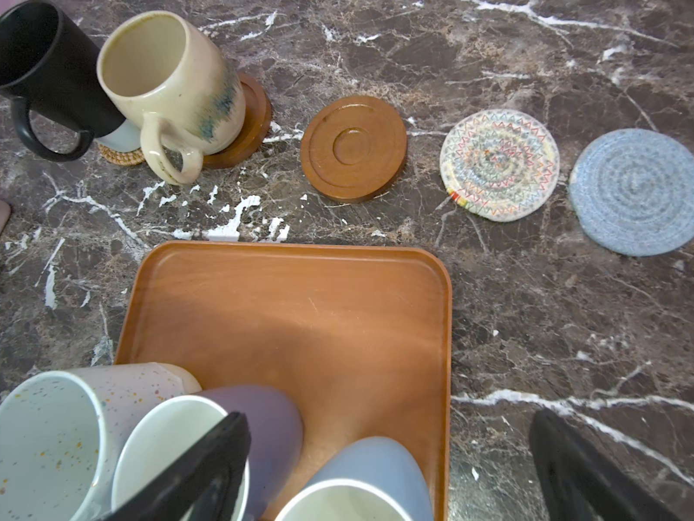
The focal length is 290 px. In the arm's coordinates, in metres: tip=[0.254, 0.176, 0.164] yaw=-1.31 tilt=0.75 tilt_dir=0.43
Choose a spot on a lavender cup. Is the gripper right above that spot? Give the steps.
Lavender cup: pixel (174, 426)
Where the gripper would land: (414, 377)
Offset right in the picture ≈ -0.152 m
Offset up in the picture ≈ -0.023 m
Picture right, in the arm's axes = (cos(yaw), sin(yaw)) = (cos(-1.31), sin(-1.31)) = (0.258, -0.966)
Picture up, in the arm's axes = (-sin(yaw), cos(yaw)) = (0.966, 0.258)
Move = offset right × picture right + offset up × picture up = -0.152 × (0.258, -0.966) + (-0.023) × (0.966, 0.258) = (-0.061, 0.141) m
New position = tip + move = (0.254, 0.176) + (-0.061, 0.141) = (0.193, 0.317) m
Length of the move = √((-0.061)² + 0.141²) = 0.154 m
Lined up (within 0.02 m)? 0.154 ≥ 0.02, so no
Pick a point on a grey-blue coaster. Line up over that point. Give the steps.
Grey-blue coaster: pixel (639, 196)
Where the gripper would land: (414, 377)
Offset right in the picture ≈ 0.193 m
Offset up in the picture ≈ 0.134 m
Picture right, in the arm's axes = (cos(yaw), sin(yaw)) = (cos(-1.31), sin(-1.31)) = (0.258, -0.966)
Picture up, in the arm's axes = (-sin(yaw), cos(yaw)) = (0.966, 0.258)
Move = offset right × picture right + offset up × picture up = 0.193 × (0.258, -0.966) + 0.134 × (0.966, 0.258) = (0.179, -0.152) m
New position = tip + move = (0.254, 0.176) + (0.179, -0.152) = (0.433, 0.024) m
Length of the move = √(0.179² + (-0.152)²) = 0.235 m
Lined up already (within 0.02 m)? 0.235 ≥ 0.02, so no
